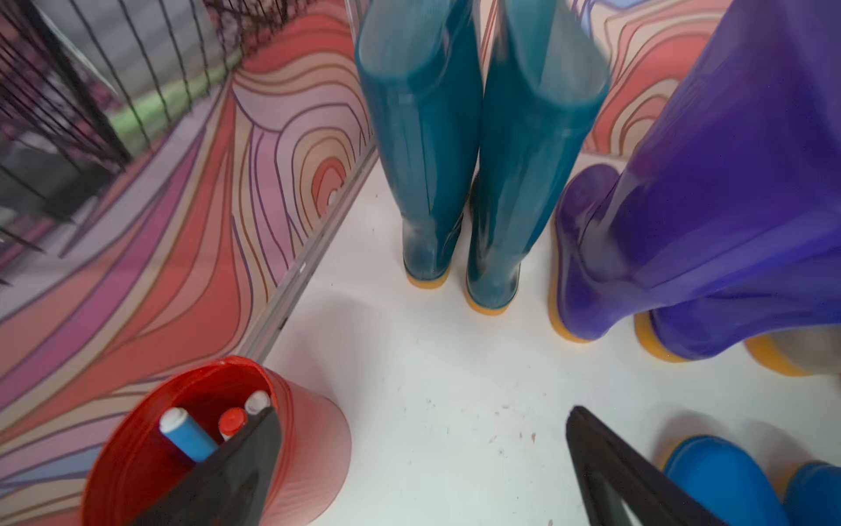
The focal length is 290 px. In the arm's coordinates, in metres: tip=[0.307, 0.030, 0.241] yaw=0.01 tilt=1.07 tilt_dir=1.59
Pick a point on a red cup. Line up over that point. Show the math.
Red cup: pixel (141, 466)
Going straight down, the gripper lands at: (426, 458)
Error right in the image ~ -0.172 m
Error up in the image ~ -0.008 m
Image right, in the arm's axes = (cos(yaw), sin(yaw)) = (cos(0.01), sin(0.01)) = (1.000, 0.010)
Image up, in the arm's axes = (-sin(yaw), cos(yaw)) = (-0.010, 1.000)
Move = error right * image right + error up * image up = -0.172 * (1.000, 0.010) + (-0.008) * (-0.010, 1.000) = (-0.172, -0.010) m
Goal = tip + move = (0.307, 0.030) + (-0.172, -0.010) = (0.135, 0.020) m
Distance to move = sqrt((-0.172)**2 + (-0.010)**2) = 0.172 m
Lined up already (within 0.02 m)? 0.172 >= 0.02, so no
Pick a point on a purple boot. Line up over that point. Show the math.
Purple boot: pixel (719, 207)
Going straight down, the gripper lands at: (426, 458)
Error right in the image ~ 0.146 m
Error up in the image ~ 0.088 m
Image right, in the arm's axes = (cos(yaw), sin(yaw)) = (cos(0.01), sin(0.01)) = (1.000, 0.010)
Image up, in the arm's axes = (-sin(yaw), cos(yaw)) = (-0.010, 1.000)
Move = error right * image right + error up * image up = 0.146 * (1.000, 0.010) + 0.088 * (-0.010, 1.000) = (0.145, 0.089) m
Goal = tip + move = (0.307, 0.030) + (0.145, 0.089) = (0.452, 0.119) m
Distance to move = sqrt(0.145**2 + 0.089**2) = 0.170 m
Lined up already (within 0.02 m)? 0.170 >= 0.02, so no
